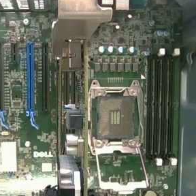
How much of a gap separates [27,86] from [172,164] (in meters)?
0.223

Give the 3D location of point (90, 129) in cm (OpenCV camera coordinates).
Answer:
(-1.1, 4.4, 36.9)

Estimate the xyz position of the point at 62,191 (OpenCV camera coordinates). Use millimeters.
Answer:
(-17, 45, 125)

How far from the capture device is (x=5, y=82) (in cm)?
35.0

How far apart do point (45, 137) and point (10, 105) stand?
0.065 meters

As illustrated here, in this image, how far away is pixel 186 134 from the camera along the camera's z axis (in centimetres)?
37.6

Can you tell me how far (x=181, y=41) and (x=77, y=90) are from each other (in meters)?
0.157

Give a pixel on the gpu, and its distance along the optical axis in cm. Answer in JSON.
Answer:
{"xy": [71, 175], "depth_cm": 13.4}

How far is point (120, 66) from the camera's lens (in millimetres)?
373

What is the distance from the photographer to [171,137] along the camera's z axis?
390 millimetres

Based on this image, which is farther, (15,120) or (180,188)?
(180,188)

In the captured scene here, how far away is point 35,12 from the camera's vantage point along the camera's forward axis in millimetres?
358

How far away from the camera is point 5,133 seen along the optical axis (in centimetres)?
34.8

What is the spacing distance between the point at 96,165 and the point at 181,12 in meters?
0.239

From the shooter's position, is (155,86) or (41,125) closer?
(41,125)

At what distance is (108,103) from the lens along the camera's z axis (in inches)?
14.73

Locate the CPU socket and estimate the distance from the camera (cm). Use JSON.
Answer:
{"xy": [116, 116], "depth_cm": 37.6}

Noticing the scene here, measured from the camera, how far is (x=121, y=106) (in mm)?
377
